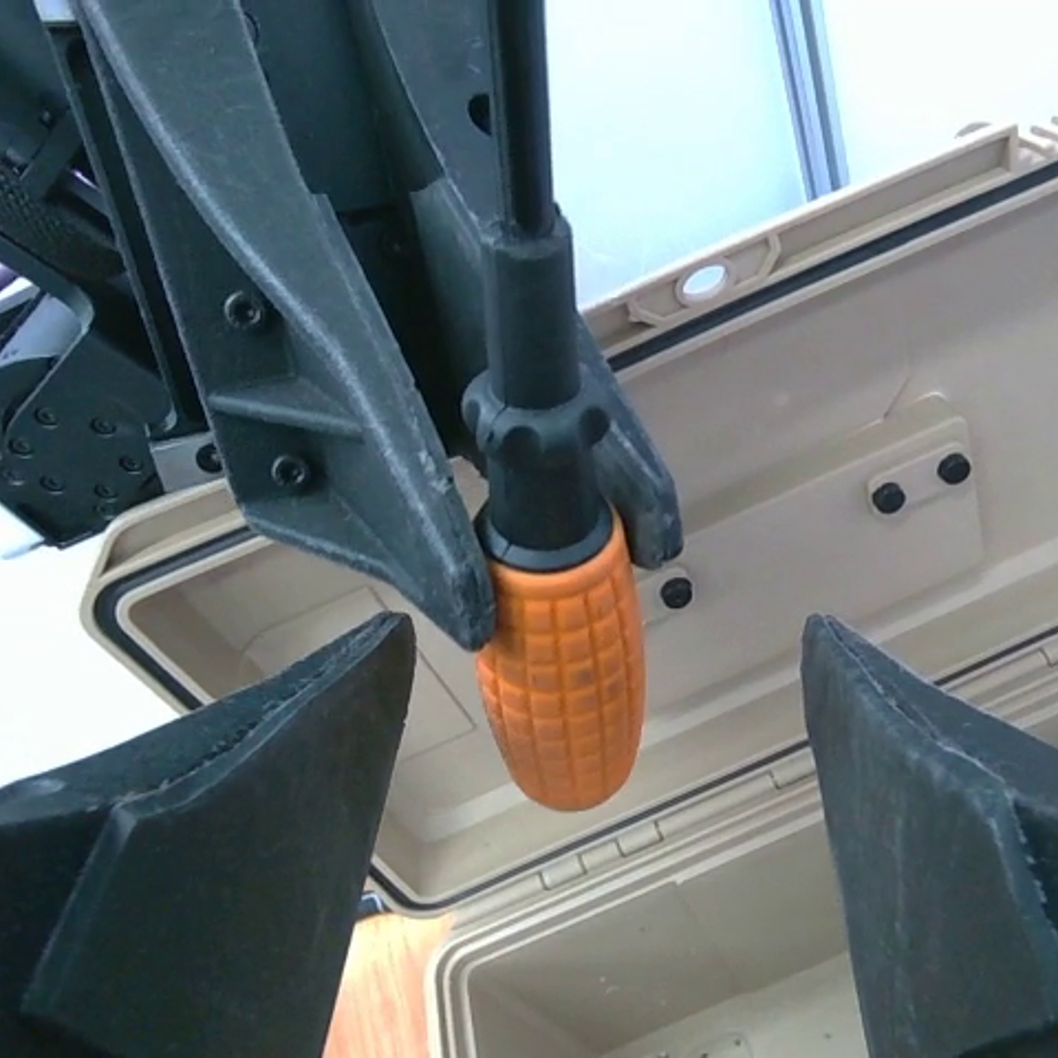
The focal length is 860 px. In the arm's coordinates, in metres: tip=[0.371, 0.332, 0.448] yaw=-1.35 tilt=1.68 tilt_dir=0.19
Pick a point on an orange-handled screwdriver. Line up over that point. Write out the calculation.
Orange-handled screwdriver: at (563, 660)
Spot straight below the gripper: (604, 636)
Offset right in the picture ≈ 0.000 m
Offset up in the picture ≈ -0.017 m
Picture right, in the arm's axes = (cos(yaw), sin(yaw)) = (cos(-1.35), sin(-1.35)) = (0.219, -0.976)
Picture up, in the arm's axes = (-sin(yaw), cos(yaw)) = (0.976, 0.219)
Move = offset right · picture right + offset up · picture up = 0.000 · (0.219, -0.976) + (-0.017) · (0.976, 0.219) = (-0.017, -0.004) m
Goal = tip + move = (0.371, 0.332) + (-0.017, -0.004) = (0.354, 0.328) m
Length of the move = √((-0.017)² + (-0.004)²) = 0.017 m
Lined up already (within 0.02 m)? 0.017 < 0.02, so yes
